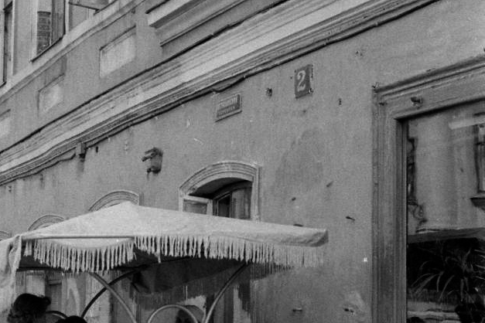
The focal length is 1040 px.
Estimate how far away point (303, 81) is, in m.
7.283
